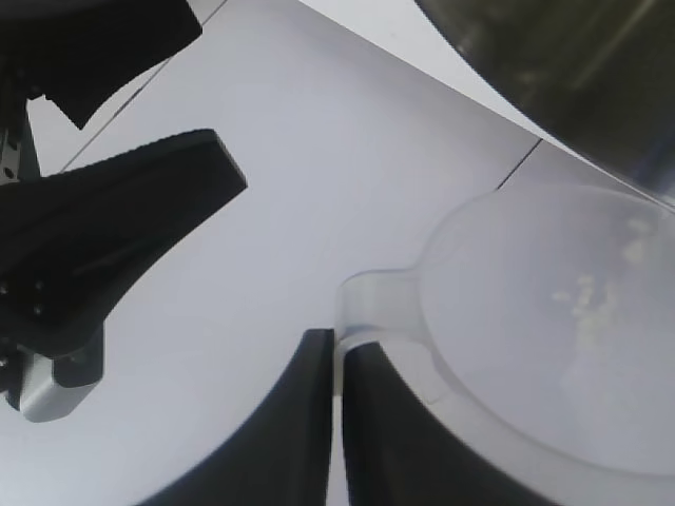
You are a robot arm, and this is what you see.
Depth of the surface at x=54, y=274 from the viewer?
Answer: About 13.9 centimeters
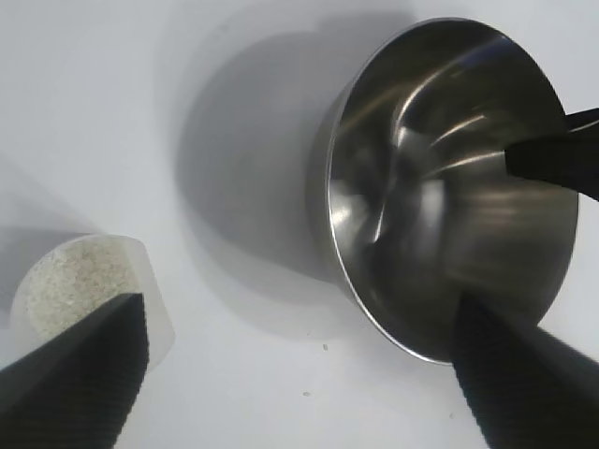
Depth of the surface at x=551, y=355 from the viewer?
Answer: About 8.7 centimeters
